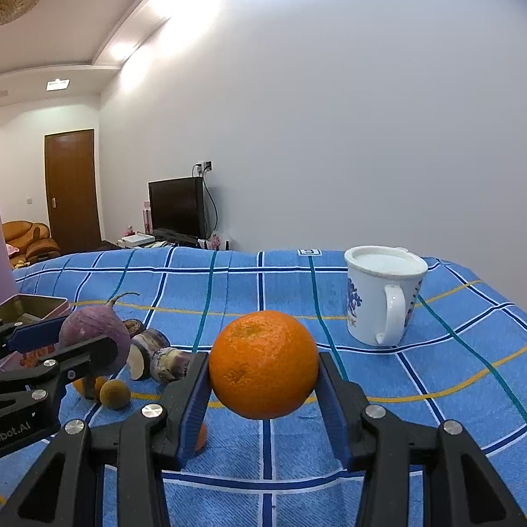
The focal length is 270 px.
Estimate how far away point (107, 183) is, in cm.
328.6
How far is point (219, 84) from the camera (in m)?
1.474
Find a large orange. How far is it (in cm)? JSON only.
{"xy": [264, 356], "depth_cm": 9.5}
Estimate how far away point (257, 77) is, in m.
1.282
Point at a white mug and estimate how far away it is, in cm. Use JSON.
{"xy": [384, 284], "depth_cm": 25.4}
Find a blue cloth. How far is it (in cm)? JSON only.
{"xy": [266, 490], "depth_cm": 14.0}
